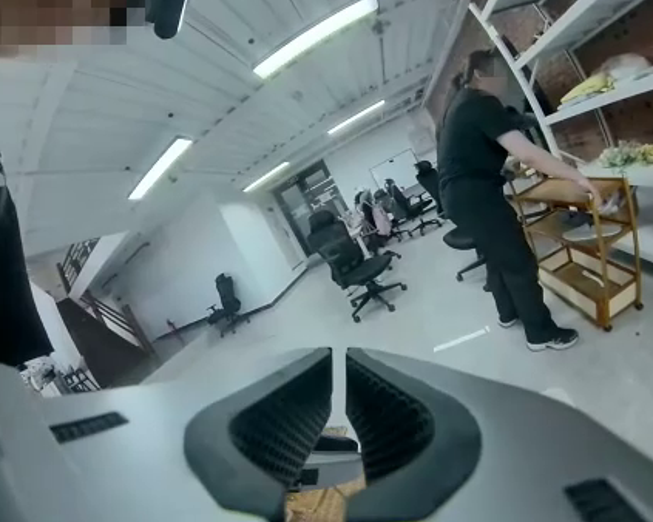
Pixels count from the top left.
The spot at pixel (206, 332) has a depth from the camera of 4425 millimeters.
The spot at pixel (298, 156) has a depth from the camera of 4603 millimeters.
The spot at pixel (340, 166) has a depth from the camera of 4793 millimeters.
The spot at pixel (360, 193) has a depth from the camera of 3102 millimeters.
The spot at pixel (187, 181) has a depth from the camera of 3604 millimeters.
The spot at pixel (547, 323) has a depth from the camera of 870 millimeters.
